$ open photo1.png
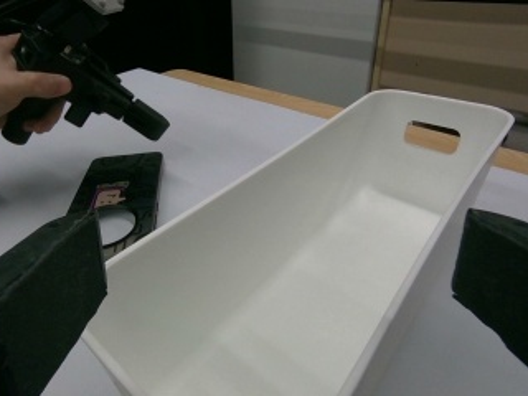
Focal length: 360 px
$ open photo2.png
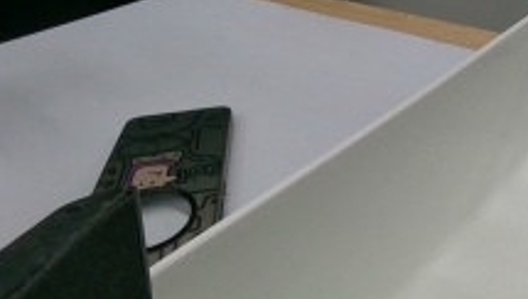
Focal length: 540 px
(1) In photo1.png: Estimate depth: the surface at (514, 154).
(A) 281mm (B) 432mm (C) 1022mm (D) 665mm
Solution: (B) 432mm
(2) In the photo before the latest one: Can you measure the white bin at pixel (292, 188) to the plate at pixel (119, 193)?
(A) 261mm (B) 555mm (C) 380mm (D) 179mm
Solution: (D) 179mm
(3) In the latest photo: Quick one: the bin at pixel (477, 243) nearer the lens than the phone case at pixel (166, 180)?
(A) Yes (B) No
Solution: (A) Yes
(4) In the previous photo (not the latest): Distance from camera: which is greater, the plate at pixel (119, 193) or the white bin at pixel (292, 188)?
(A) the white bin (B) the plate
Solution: (B) the plate
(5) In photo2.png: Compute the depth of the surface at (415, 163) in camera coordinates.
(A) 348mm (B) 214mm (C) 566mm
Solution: (B) 214mm
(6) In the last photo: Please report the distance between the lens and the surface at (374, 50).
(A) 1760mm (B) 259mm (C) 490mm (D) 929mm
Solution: (C) 490mm
